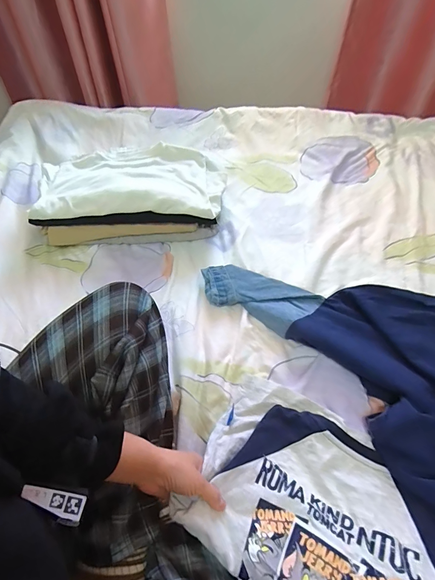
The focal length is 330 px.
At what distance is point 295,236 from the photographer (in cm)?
75.0

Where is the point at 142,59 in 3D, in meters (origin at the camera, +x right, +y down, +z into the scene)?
(-0.330, -0.960, 1.458)

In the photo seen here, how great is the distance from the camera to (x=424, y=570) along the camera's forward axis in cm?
38.3

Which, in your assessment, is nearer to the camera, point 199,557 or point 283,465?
point 199,557

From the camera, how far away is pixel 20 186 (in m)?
0.837

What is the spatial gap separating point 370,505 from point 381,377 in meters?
0.184

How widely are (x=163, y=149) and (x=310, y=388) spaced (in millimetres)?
614

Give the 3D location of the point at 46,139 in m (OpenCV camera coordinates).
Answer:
(-0.505, -0.435, 0.955)

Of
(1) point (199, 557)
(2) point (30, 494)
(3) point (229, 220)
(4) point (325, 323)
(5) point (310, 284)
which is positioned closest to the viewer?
(2) point (30, 494)

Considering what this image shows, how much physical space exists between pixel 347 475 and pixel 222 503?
17.6 centimetres

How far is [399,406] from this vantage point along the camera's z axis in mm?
484

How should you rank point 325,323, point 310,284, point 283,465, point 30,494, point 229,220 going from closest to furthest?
1. point 30,494
2. point 283,465
3. point 325,323
4. point 310,284
5. point 229,220

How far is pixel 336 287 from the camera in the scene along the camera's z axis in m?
0.667

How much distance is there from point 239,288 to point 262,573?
433mm

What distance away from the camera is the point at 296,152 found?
93.3cm

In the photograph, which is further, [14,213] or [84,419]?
[14,213]

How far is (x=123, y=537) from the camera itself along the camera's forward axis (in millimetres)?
362

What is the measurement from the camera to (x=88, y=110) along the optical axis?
1038 millimetres

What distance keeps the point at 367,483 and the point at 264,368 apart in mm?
210

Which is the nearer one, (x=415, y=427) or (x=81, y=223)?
(x=415, y=427)

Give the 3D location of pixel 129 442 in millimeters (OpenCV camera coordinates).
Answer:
(-101, 174, 351)

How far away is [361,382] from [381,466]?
4.89 inches

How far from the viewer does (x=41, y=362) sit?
0.393 m
